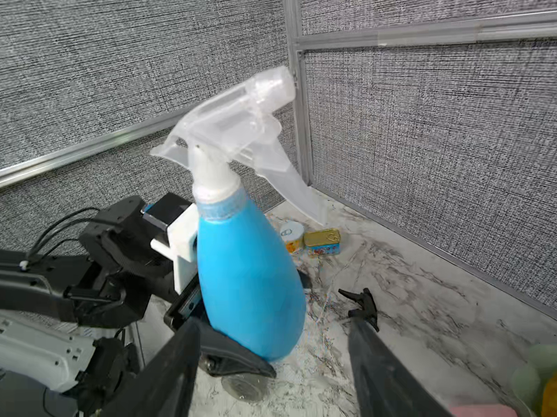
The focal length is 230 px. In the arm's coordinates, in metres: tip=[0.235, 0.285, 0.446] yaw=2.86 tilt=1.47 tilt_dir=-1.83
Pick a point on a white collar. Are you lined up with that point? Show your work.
White collar: pixel (216, 180)
Spot straight below the gripper: below the image
Offset right in the image: about -0.032 m
Offset up in the image: about 0.071 m
Image right, in the arm's axes = (cos(yaw), sin(yaw)) = (cos(2.86), sin(2.86)) = (-0.961, 0.278)
Image up, in the arm's axes = (-sin(yaw), cos(yaw)) = (-0.278, -0.961)
Move = offset right * image right + offset up * image up = -0.032 * (-0.961, 0.278) + 0.071 * (-0.278, -0.961) = (0.011, -0.077) m
Goal = tip + move = (0.235, 0.285) + (0.011, -0.077) = (0.246, 0.208) m
Distance to move = sqrt(0.011^2 + (-0.077)^2) = 0.078 m
Lined up (within 0.02 m)? 0.078 >= 0.02, so no
